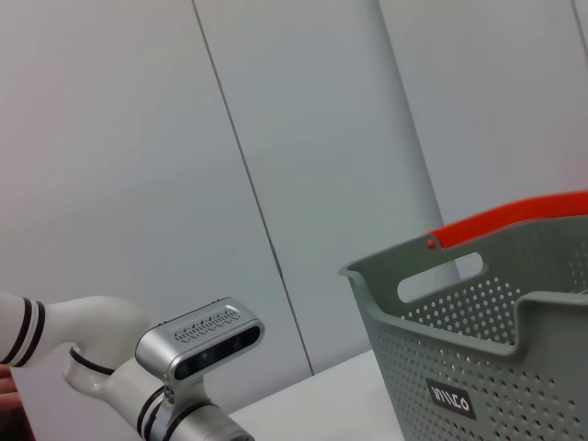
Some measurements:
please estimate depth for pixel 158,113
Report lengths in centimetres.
80.2 centimetres
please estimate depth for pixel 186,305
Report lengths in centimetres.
82.1 centimetres
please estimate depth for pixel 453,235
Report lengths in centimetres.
62.5 centimetres
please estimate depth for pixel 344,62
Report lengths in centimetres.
89.5 centimetres
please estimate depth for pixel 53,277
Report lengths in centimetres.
76.1 centimetres
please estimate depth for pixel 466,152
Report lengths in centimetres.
82.0 centimetres
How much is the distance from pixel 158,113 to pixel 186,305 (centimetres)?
28.2 centimetres
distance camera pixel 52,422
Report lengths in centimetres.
75.6 centimetres
